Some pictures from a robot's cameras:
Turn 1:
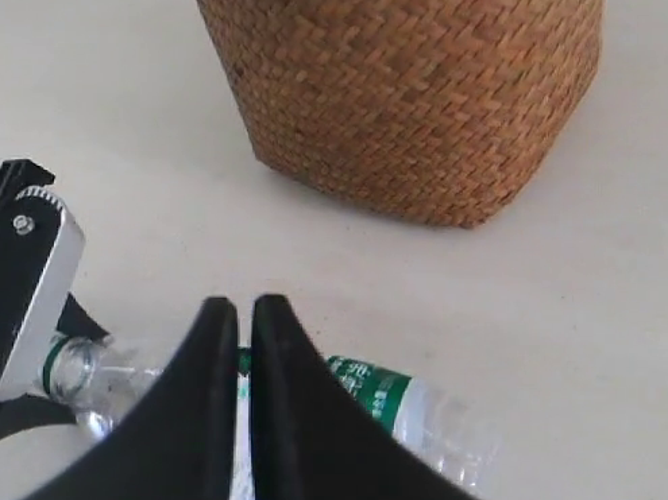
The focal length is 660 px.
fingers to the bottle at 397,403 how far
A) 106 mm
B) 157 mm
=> B)
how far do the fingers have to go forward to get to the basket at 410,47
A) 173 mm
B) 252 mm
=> A)
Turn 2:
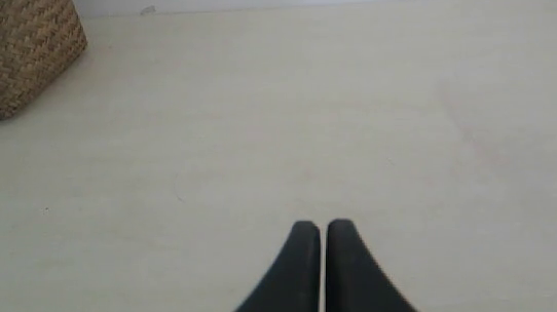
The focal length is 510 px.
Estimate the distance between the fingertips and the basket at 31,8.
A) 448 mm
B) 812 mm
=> A)
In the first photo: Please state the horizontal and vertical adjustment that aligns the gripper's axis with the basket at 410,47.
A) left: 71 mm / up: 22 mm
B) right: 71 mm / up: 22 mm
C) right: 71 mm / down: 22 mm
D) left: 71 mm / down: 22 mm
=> B)
